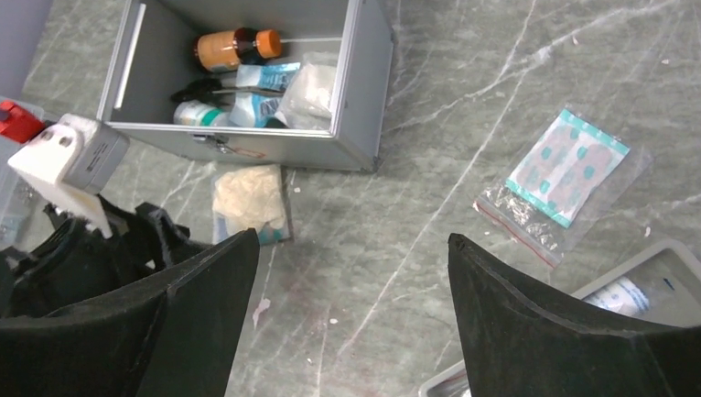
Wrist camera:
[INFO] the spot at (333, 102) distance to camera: 31.5 cm
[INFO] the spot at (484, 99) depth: 38.5 cm
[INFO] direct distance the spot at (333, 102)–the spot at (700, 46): 32.5 cm
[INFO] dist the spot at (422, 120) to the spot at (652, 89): 20.6 cm
